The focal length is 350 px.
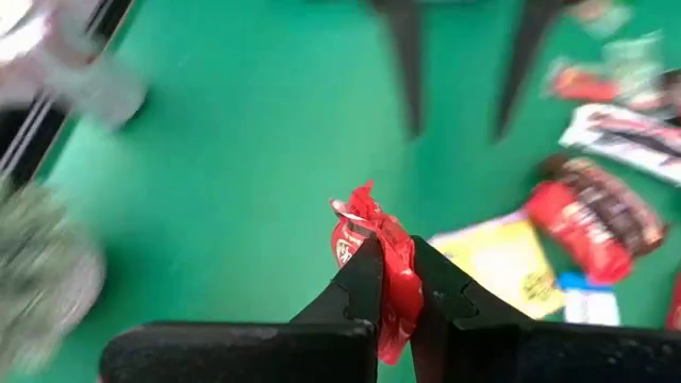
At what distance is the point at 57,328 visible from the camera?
25.2cm

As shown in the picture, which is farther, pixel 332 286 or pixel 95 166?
pixel 95 166

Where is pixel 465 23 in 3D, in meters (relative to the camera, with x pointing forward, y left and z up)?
(0.340, -0.121, 0.170)

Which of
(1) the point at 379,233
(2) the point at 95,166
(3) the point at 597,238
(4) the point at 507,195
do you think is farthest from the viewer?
(2) the point at 95,166

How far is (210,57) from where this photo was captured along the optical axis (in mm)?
375

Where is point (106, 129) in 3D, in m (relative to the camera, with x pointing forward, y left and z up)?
(0.364, 0.252, 0.070)

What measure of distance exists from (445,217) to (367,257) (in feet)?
0.68

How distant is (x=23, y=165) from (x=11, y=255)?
0.632ft

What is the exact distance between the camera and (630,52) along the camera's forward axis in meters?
0.30

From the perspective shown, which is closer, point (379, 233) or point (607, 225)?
point (379, 233)

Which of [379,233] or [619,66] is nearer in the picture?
[379,233]

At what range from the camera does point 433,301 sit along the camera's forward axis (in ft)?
0.22

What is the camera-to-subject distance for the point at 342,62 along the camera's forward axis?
34.7cm

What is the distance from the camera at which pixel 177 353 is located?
37 millimetres

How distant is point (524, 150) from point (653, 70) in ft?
0.42

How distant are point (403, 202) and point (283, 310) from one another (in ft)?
0.43

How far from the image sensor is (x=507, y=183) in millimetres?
282

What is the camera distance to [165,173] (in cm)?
33.5

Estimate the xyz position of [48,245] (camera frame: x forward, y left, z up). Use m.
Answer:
(0.237, 0.205, -0.035)

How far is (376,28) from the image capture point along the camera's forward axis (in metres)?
0.35

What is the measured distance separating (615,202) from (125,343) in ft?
0.96

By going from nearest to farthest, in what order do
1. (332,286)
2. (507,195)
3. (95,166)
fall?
(332,286)
(507,195)
(95,166)

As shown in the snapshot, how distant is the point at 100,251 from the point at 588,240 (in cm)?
40.4
